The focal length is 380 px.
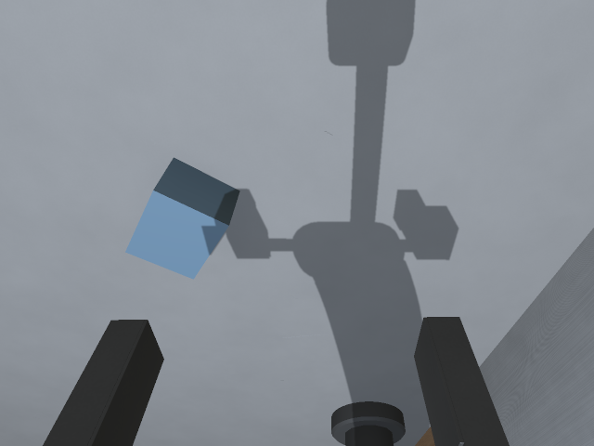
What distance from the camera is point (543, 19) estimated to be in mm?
175

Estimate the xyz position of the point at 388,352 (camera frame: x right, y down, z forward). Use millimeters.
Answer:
(92, 129, 369)

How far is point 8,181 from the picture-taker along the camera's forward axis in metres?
0.263

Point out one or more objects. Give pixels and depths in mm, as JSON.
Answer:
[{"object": "block", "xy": [183, 219], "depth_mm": 226}]

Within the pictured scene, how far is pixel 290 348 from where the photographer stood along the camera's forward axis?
0.374 m

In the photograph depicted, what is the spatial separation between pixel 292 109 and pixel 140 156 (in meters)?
0.102

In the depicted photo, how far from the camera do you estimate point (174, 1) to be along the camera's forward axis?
0.607 feet

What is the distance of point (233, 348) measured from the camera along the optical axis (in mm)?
379

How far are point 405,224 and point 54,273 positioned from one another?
282 mm

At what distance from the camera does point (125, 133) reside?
233 millimetres

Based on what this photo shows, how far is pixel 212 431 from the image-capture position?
51.3 centimetres

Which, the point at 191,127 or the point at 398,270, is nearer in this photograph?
the point at 191,127

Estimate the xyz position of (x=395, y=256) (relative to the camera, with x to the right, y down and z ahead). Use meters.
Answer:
(0.076, 0.026, 0.284)

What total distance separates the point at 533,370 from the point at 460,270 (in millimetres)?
472

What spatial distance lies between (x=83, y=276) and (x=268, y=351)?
7.05 inches

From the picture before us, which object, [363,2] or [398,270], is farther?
[398,270]

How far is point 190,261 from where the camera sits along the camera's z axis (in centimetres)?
24.9
